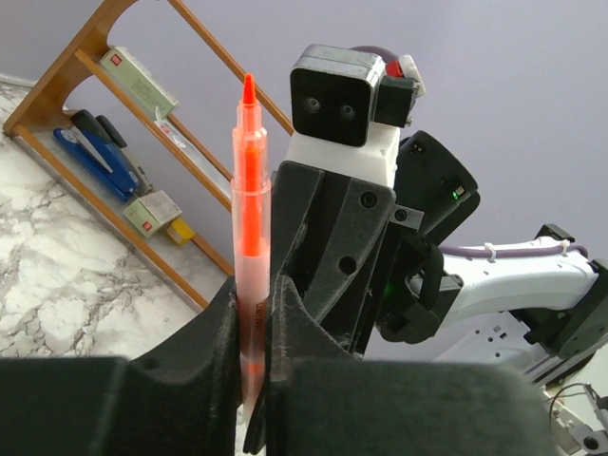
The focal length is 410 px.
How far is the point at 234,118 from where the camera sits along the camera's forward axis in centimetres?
78.3

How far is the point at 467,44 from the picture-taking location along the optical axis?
0.73 metres

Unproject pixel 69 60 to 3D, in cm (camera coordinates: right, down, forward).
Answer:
(-30.2, -21.6, 51.0)

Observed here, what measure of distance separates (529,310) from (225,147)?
57.2 centimetres

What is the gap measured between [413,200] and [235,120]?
584 millimetres

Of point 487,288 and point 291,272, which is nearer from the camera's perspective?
point 291,272

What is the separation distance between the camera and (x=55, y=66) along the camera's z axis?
0.51m

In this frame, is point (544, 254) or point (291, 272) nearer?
point (291, 272)

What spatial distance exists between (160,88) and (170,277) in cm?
27.6

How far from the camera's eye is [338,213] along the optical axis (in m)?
0.19

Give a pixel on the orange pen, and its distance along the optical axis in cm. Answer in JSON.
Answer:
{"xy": [249, 180], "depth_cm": 10.1}

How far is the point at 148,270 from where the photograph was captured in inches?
23.30

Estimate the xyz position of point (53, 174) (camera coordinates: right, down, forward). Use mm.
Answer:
(-358, -77, 563)

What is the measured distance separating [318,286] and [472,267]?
0.769 feet

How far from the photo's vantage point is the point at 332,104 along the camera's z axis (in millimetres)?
201

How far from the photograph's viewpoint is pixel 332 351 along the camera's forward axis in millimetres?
81

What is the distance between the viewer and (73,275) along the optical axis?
454 millimetres

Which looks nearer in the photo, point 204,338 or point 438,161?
point 204,338
